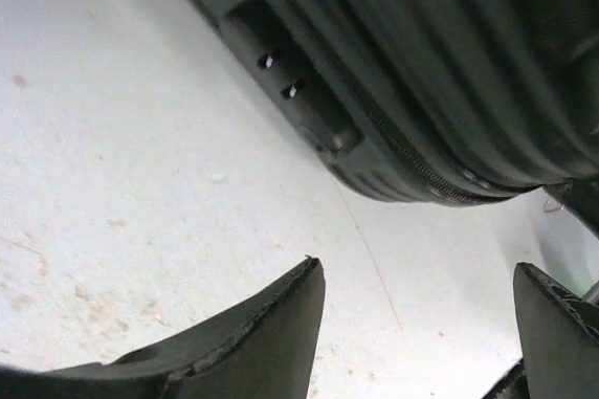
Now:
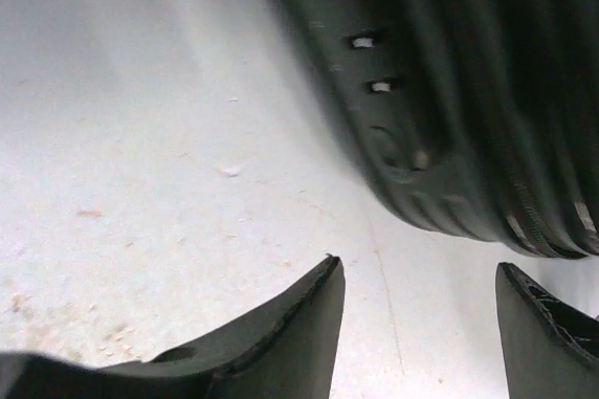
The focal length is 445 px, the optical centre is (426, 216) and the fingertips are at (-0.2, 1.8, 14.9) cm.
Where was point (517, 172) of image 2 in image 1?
[400, 139]
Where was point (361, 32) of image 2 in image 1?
[263, 55]
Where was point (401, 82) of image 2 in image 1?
[300, 86]
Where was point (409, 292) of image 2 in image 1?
[397, 260]
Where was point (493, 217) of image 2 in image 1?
[415, 181]
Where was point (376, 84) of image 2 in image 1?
[290, 91]
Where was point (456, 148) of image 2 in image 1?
[357, 127]
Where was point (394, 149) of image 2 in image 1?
[316, 138]
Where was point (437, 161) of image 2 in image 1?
[357, 142]
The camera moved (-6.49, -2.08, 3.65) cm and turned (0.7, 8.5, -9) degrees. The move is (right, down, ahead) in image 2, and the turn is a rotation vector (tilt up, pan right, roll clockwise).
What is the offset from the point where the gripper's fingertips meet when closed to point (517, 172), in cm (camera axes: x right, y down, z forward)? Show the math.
In image 1: (400, 139)
Lens distortion: small
Without the rotation = (400, 139) rotated by (-0.7, -8.5, 9) degrees = (345, 135)
Disparity in x = 345 - 517 = -172 px
Pixels from centre = 345 - 426 = -81 px
Depth = (focal length * move right - pixels from centre * move ahead) / disparity = (445 * (-6.49) - (-81) * 3.65) / (-172) = (-2888.05 - (-295.65)) / (-172) = -2592.4 / (-172) = 15.1 cm
Right of the camera = (x - centre x) * depth / focal length = (517 - 426) * 15.1 / 445 = 3.1 cm
Down from the camera = (y - centre y) * depth / focal length = (172 - 216) * 15.1 / 445 = -1.5 cm
From the fingertips = (right, down, depth) - fingertips = (3.1, -1.5, 15.1) - (-0.2, 1.8, 14.9) = (3.3, -3.3, 0.2) cm
Between the fingers? no
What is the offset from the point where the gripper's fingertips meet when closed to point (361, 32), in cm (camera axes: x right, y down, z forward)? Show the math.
In image 1: (263, 55)
Lens distortion: small
Without the rotation = (263, 55) rotated by (-0.7, -8.5, 9) degrees = (214, 21)
Disparity in x = 214 - 361 = -147 px
Pixels from centre = 214 - 426 = -212 px
Depth = (focal length * move right - pixels from centre * move ahead) / disparity = (445 * (-6.49) - (-212) * 3.65) / (-147) = (-2888.05 - (-773.8)) / (-147) = -2114.25 / (-147) = 14.4 cm
Right of the camera = (x - centre x) * depth / focal length = (361 - 426) * 14.4 / 445 = -2.1 cm
Down from the camera = (y - centre y) * depth / focal length = (32 - 216) * 14.4 / 445 = -6.0 cm
From the fingertips = (right, down, depth) - fingertips = (-2.1, -6.0, 14.4) - (-0.2, 1.8, 14.9) = (-1.9, -7.8, -0.5) cm
Between the fingers? no
